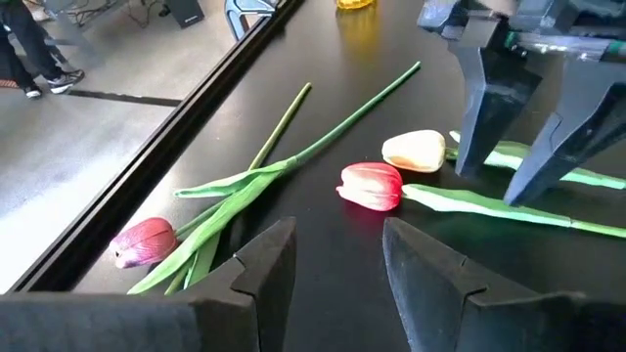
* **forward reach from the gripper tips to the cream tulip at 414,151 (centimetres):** 13
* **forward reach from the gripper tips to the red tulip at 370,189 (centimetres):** 11
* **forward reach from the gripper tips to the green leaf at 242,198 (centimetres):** 13
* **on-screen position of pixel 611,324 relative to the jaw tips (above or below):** below
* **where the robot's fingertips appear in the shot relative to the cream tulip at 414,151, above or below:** below
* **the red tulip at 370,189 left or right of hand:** right
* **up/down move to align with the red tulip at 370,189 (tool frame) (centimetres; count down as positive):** +3
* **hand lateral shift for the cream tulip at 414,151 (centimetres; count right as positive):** +6
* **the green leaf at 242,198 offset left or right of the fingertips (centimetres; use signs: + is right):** -7
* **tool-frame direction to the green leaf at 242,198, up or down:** down
